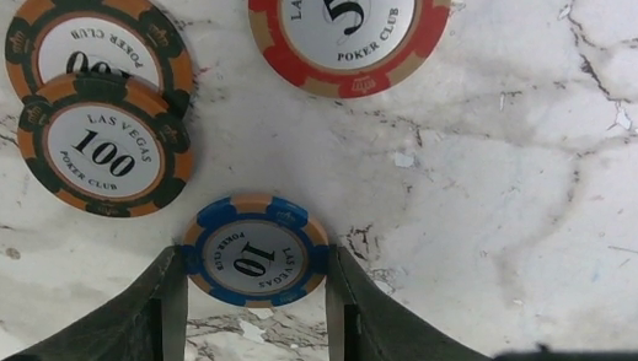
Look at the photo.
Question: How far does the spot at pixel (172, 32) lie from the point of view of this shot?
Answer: 108 mm

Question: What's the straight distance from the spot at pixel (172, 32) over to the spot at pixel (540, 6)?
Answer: 75 mm

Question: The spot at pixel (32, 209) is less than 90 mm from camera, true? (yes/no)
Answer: no

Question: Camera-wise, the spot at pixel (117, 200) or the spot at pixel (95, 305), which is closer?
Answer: the spot at pixel (117, 200)

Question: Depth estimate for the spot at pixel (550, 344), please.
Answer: 178 mm

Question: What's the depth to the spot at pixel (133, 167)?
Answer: 124 mm

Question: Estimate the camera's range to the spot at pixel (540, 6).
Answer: 111 mm

